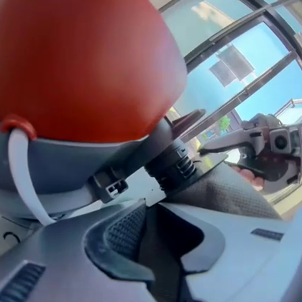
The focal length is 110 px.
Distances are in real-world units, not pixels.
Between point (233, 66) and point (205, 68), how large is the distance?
35.1 cm

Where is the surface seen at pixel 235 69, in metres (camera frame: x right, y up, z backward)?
(1.003, 0.971, -0.900)

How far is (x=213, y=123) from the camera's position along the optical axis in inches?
46.10

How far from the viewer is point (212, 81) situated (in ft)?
3.442

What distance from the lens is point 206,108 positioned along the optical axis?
1.172m

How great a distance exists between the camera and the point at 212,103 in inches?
44.54

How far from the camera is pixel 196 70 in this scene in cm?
107.6

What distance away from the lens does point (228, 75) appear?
3.141 ft

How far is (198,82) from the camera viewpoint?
1114 millimetres

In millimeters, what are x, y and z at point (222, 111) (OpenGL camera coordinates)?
(832, 459, -1081)

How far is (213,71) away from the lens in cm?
100.5

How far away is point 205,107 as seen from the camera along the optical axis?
46.30 inches

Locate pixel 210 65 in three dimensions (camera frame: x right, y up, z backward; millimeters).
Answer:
(720, 1031, -990)
